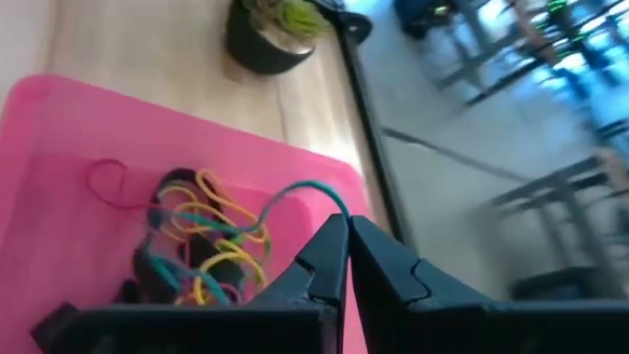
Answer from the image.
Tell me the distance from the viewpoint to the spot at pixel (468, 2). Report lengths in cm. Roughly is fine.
299 centimeters
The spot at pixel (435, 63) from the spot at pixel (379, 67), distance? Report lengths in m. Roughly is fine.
1.08 meters
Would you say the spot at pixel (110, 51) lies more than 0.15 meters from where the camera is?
yes
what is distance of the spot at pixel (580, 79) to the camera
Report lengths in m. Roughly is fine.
3.64 meters
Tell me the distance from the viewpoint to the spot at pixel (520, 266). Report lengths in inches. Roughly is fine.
103 inches
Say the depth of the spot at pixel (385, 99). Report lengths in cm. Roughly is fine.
252 centimeters
